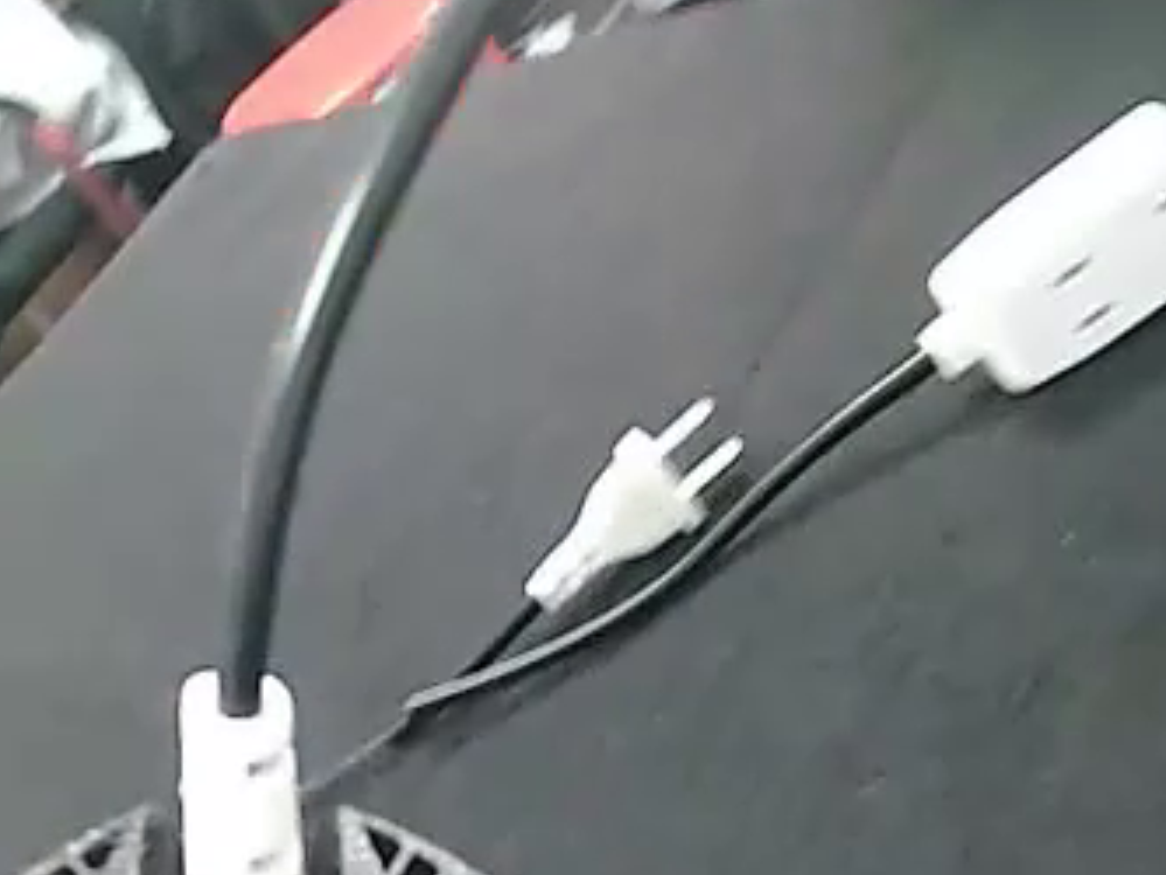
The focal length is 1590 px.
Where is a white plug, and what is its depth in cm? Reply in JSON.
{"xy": [1139, 215], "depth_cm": 29.3}
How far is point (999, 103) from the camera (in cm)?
39.0
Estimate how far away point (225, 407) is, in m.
0.59
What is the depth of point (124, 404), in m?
0.67
